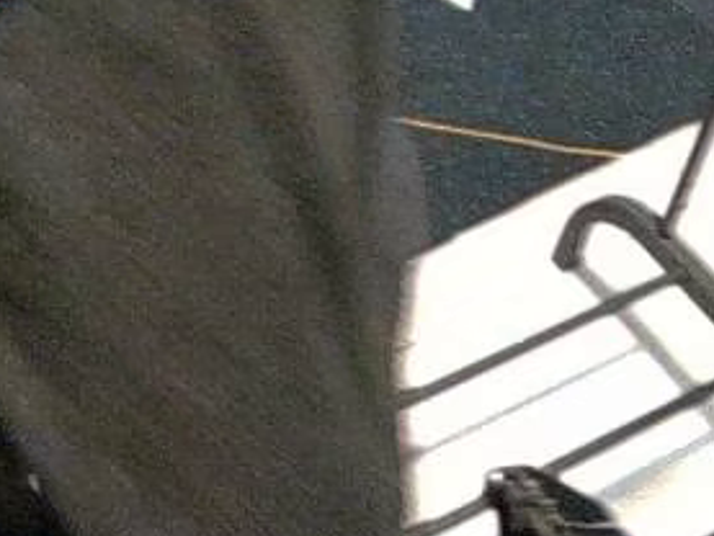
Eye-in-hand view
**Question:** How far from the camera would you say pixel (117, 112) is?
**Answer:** 0.080 meters

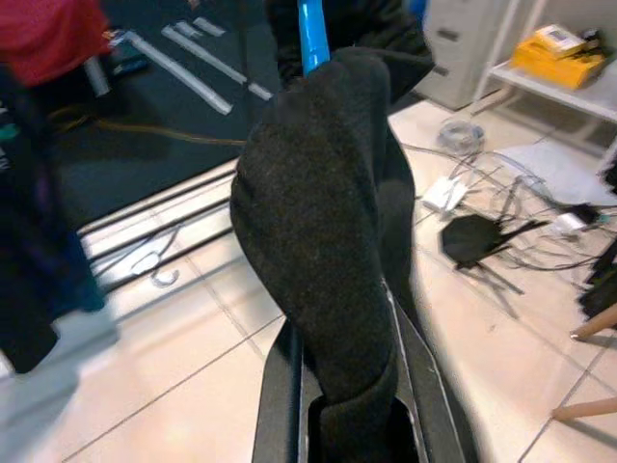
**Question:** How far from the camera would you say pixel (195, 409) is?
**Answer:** 0.811 meters

